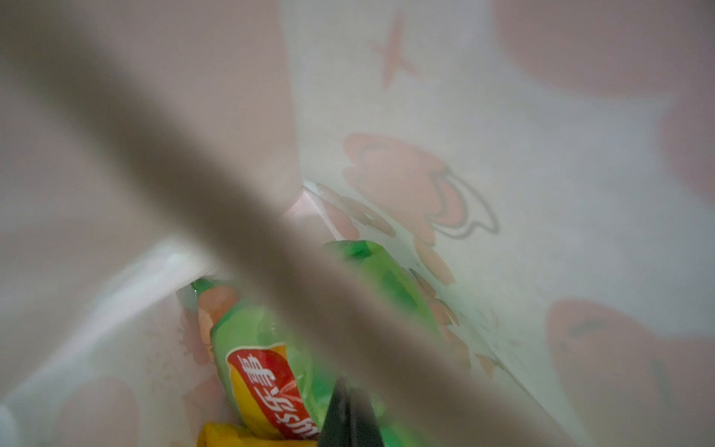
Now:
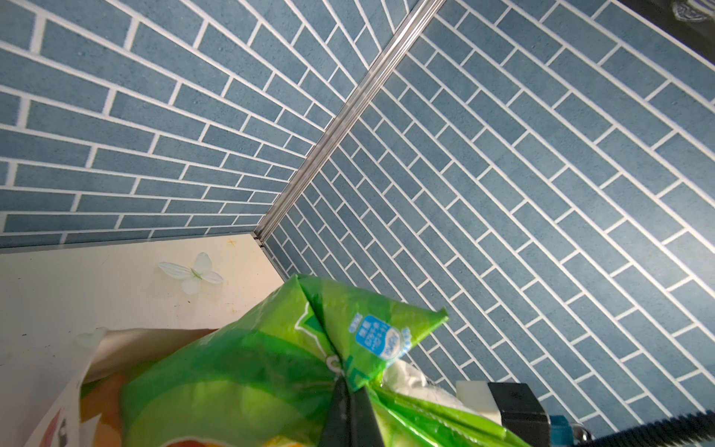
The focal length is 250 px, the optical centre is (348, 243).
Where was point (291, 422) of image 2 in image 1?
moved
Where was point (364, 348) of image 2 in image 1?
moved
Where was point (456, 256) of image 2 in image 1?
out of view
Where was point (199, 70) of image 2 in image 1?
out of view
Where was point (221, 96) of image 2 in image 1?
out of view
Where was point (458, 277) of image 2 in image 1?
out of view
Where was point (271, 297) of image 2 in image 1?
moved
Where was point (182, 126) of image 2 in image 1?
out of view
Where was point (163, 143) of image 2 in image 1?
out of view
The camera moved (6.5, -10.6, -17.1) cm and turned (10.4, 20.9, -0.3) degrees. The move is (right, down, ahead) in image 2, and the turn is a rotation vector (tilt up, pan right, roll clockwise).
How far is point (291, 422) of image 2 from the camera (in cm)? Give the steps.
Same point in image 1: it moved, so can't triangulate
Estimated depth ≈ 8.8 cm
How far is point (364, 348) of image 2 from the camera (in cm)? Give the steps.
Same point in image 1: it moved, so can't triangulate
Estimated depth ≈ 8.7 cm
